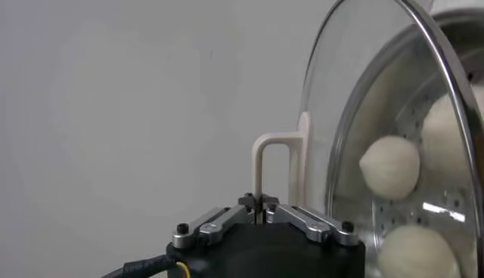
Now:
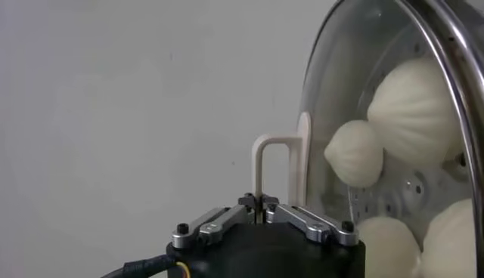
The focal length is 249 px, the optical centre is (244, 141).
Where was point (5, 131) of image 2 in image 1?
[40, 103]
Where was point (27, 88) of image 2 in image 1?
[69, 65]
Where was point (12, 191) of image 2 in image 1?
[34, 161]
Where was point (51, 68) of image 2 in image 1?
[95, 49]
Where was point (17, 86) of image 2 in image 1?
[61, 61]
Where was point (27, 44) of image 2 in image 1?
[78, 24]
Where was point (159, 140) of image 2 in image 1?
[185, 133]
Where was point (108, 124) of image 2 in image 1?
[140, 110]
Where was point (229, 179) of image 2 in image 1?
[247, 180]
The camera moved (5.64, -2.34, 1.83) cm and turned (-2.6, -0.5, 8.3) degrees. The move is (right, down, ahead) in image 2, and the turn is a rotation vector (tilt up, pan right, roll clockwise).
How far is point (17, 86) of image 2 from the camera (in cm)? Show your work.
In image 1: (61, 61)
Lens distortion: small
Without the rotation = (61, 61) rotated by (2.6, 0.5, -8.3) degrees = (51, 76)
Disparity in x = 51 - 17 = 34 px
Pixels from centre = 51 - 244 = -193 px
Depth = (focal length * move right - pixels from centre * move ahead) / disparity = (249 * 5.64 - (-193) * 1.83) / 34 = (1404.36 - (-353.19)) / 34 = 1757.55 / 34 = 51.7 cm
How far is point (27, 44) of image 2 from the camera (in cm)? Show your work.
In image 1: (78, 24)
Lens distortion: small
Without the rotation = (78, 24) rotated by (2.6, 0.5, -8.3) degrees = (62, 36)
Disparity in x = 62 - 27 = 35 px
Pixels from centre = 62 - 244 = -182 px
Depth = (focal length * move right - pixels from centre * move ahead) / disparity = (249 * 5.64 - (-182) * 1.83) / 35 = (1404.36 - (-333.06)) / 35 = 1737.42 / 35 = 49.6 cm
